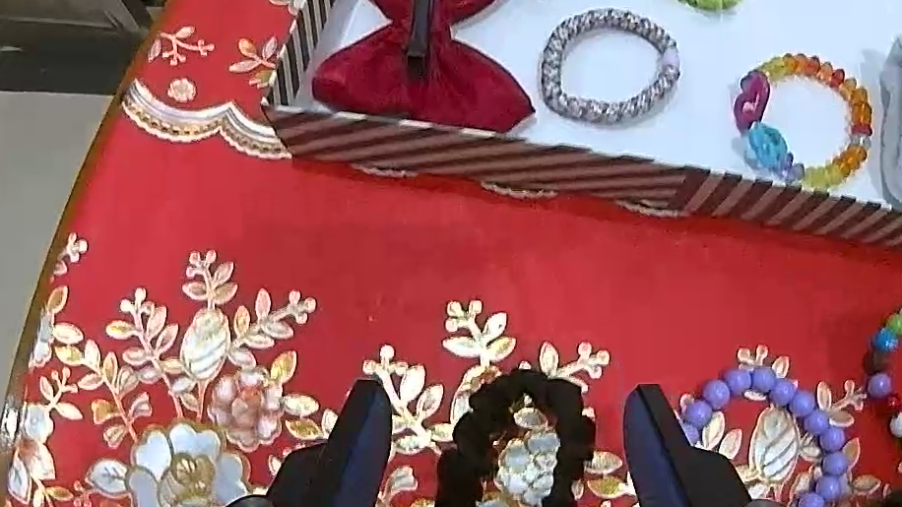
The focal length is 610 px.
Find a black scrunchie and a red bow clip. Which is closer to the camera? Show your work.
Black scrunchie: at (465, 467), depth ≈ 18.2 cm
Red bow clip: at (411, 67), depth ≈ 21.9 cm
Depths: 18.2 < 21.9
Closer: black scrunchie
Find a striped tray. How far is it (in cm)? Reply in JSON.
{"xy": [312, 129], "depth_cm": 20.0}
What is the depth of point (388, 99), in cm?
21.7
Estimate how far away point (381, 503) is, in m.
0.185
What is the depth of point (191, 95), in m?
0.232
